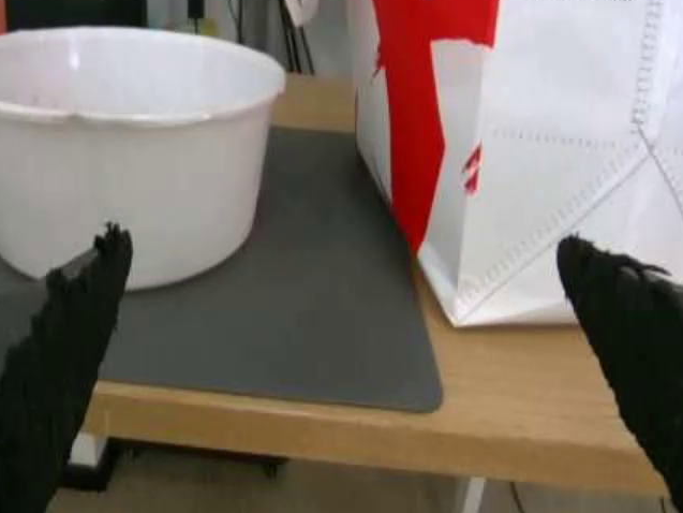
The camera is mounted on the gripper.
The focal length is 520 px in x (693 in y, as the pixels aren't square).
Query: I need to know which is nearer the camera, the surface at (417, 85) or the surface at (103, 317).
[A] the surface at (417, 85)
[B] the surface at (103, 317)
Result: B
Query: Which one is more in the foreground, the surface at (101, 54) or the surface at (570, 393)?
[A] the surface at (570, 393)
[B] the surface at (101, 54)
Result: A
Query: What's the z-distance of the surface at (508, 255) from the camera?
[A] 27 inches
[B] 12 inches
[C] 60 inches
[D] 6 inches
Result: B
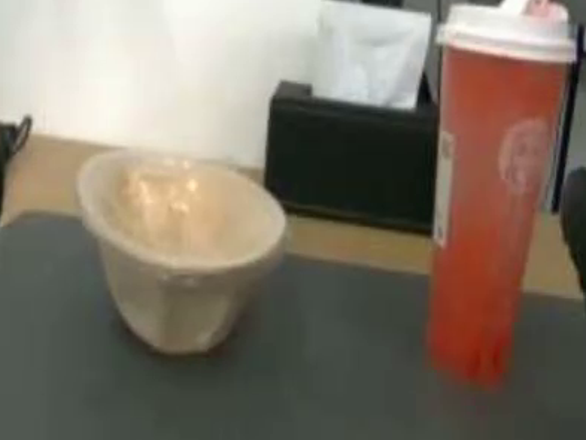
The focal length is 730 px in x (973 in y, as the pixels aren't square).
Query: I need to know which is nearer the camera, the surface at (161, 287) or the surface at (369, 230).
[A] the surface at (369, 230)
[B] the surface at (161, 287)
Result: B
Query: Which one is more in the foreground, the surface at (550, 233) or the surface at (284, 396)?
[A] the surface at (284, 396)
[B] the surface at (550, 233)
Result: A
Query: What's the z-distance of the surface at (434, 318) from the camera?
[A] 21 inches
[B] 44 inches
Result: A
